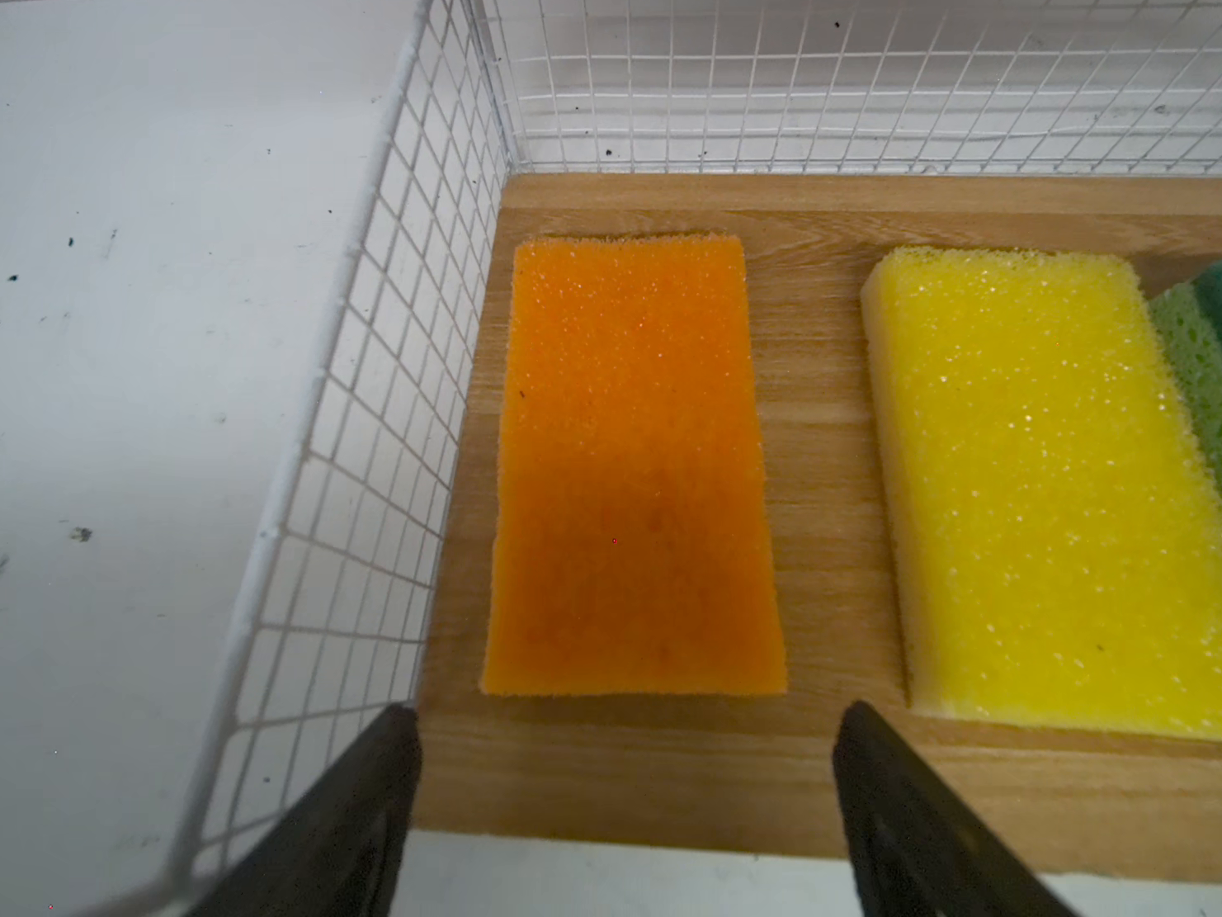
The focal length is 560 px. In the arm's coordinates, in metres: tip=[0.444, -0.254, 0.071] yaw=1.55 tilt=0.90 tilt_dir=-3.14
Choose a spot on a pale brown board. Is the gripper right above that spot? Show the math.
Pale brown board: pixel (818, 457)
Going straight down, the gripper lands at: (620, 718)
Offset right in the image ≈ 0.057 m
Offset up in the image ≈ 0.062 m
Image right, in the arm's axes = (cos(yaw), sin(yaw)) = (cos(1.55), sin(1.55)) = (0.021, 1.000)
Image up, in the arm's axes = (-sin(yaw), cos(yaw)) = (-1.000, 0.021)
Move = offset right × image right + offset up × image up = 0.057 × (0.021, 1.000) + 0.062 × (-1.000, 0.021) = (-0.061, 0.058) m
Target = tip + move = (0.444, -0.254) + (-0.061, 0.058) = (0.383, -0.196) m
Distance to move = √((-0.061)² + 0.058²) = 0.084 m
Lined up (within 0.02 m)? 0.084 ≥ 0.02, so no
